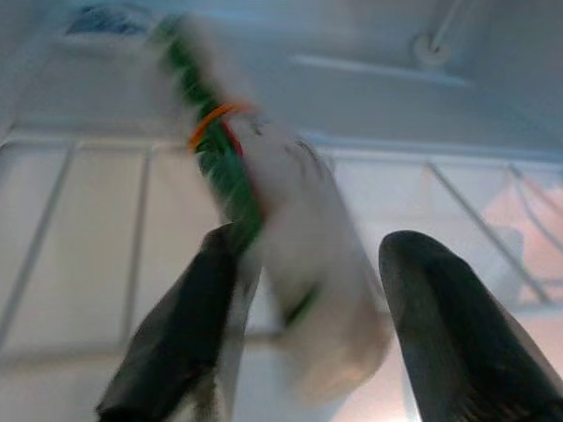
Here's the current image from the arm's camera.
**Question:** What's the z-distance of the point at 558,389 from the camera? Round it.
**Answer:** 6 centimeters

**Question:** Need the closer of the point at 486,297 and the point at 137,161 to the camera.
**Answer:** the point at 486,297

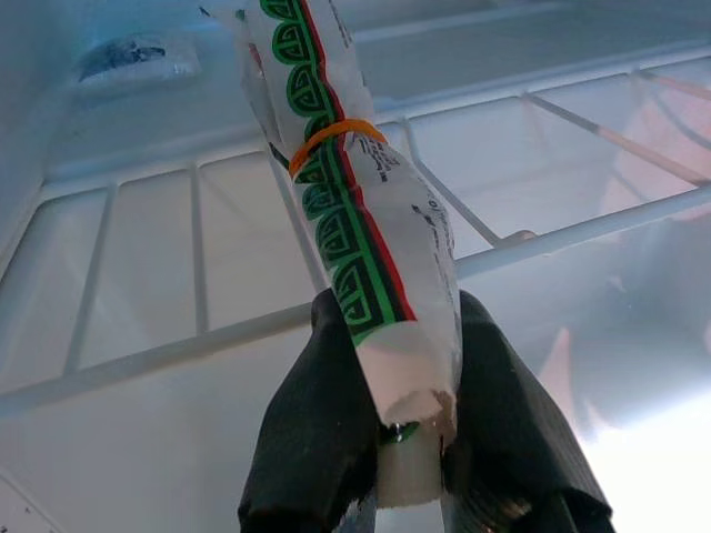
**Question:** What's the z-distance of the paper-wrapped packet at 372,238 from the camera? Round it.
**Answer:** 7 centimeters

**Question:** Need the closer of the point at 471,94 and the point at 403,222 to the camera.
**Answer:** the point at 403,222

